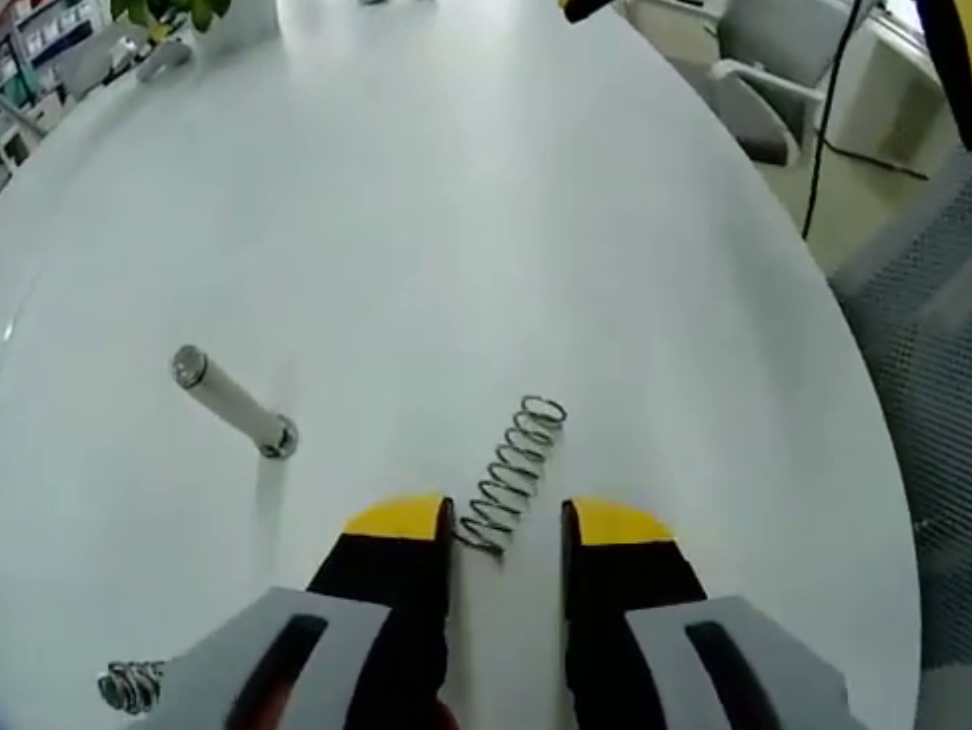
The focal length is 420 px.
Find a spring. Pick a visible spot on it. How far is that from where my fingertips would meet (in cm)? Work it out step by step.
Where the fingertips would meet: at (526, 503), depth ≈ 11.6 cm
Spring: at (528, 442), depth ≈ 13.5 cm
Forward = object depth − fingertip depth = 13.5 − 11.6 = 1.9 cm
Right of the fingertips ≈ 0.1 cm
Down from the fingertips ≈ -1.3 cm
Total distance = √(forward² + right² + down²) = √(1.9² + 0.1² + (-1.3)²) = 2.3 cm
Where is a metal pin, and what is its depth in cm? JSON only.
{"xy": [197, 376], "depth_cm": 8.7}
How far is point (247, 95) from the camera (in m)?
0.314
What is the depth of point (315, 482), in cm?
12.4
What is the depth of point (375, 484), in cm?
12.5
